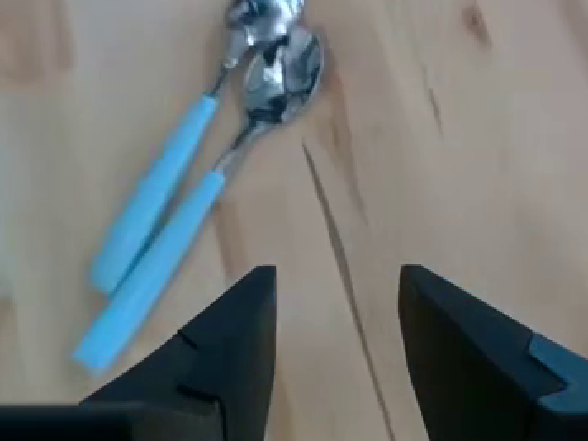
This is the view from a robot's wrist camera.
Prompt: Which direction and how far sideways to align the fingertips with the pale blue handle at [134, 223]? (Unit: inches) Tell me briefly.
Response: It comes to 3.0 inches left.

Prompt: How deep is the pale blue handle at [134, 223] relative to the fingertips, in the gripper's pointing direction? (Unit: inches) Tell me briefly.
Response: 4.0 inches.

